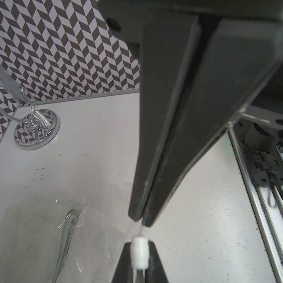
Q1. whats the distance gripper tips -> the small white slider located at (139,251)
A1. 2.3 centimeters

